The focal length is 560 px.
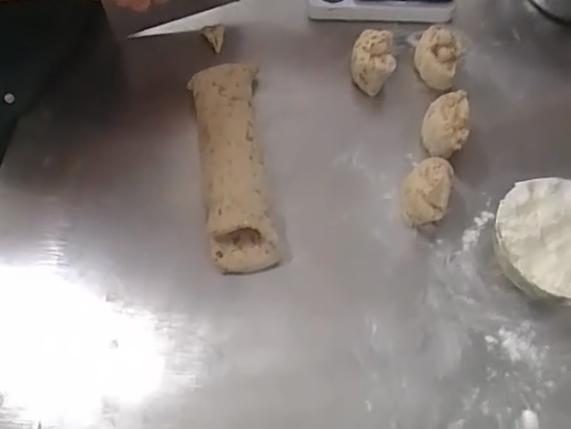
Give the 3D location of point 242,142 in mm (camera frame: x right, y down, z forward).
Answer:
(-40, -67, 524)

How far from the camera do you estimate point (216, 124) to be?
54.0cm

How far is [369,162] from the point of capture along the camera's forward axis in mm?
561

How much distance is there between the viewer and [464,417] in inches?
17.46

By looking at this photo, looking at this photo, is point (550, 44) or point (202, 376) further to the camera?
point (550, 44)

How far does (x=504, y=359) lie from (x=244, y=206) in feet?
0.819

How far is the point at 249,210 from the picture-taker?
0.483 metres

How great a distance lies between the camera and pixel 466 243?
1.706ft

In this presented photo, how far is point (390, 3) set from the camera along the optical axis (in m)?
0.651

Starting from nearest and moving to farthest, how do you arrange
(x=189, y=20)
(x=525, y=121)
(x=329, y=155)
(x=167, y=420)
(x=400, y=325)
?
(x=167, y=420), (x=400, y=325), (x=329, y=155), (x=189, y=20), (x=525, y=121)

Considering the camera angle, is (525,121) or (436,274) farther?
(525,121)

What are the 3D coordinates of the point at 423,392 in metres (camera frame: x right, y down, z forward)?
(0.110, 0.141, 0.452)

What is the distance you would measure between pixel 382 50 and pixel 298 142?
0.130m

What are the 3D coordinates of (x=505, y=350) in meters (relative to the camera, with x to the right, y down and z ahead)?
(0.182, 0.113, 0.471)

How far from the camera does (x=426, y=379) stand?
45.7 cm

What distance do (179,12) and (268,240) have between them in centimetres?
29.1

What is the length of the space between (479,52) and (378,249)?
29.6cm

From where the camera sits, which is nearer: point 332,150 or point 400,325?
point 400,325

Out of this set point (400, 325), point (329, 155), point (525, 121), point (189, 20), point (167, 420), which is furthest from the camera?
point (525, 121)

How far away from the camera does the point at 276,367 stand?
45.9 centimetres

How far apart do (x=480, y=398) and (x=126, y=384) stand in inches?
24.39

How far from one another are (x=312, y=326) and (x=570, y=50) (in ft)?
1.599

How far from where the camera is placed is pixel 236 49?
733 millimetres
